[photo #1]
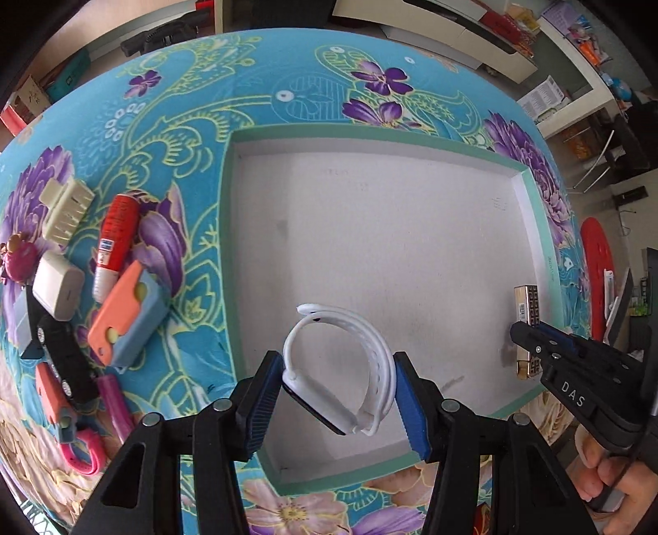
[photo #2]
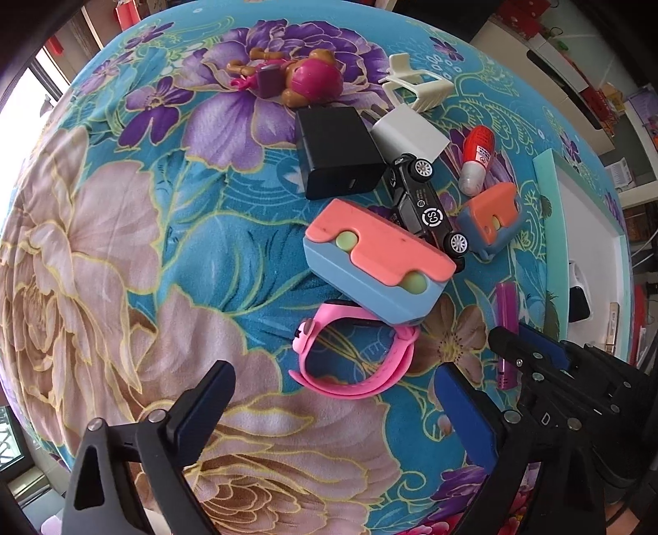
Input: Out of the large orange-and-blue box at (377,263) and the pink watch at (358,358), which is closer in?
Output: The large orange-and-blue box
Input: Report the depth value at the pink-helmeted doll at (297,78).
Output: 11.5 centimeters
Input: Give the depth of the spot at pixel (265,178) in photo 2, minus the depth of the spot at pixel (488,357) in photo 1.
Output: -5.2 centimeters
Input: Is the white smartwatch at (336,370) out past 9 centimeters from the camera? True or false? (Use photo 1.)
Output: True
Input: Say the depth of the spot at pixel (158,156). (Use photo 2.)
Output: 12.0 centimeters
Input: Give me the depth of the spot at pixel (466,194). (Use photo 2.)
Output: 15.7 centimeters
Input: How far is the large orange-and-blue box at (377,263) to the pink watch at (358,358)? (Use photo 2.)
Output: 5.4 centimeters
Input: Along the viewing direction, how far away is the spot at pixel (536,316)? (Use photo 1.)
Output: 16.2 centimeters
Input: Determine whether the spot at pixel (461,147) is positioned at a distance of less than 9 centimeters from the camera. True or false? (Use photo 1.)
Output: False
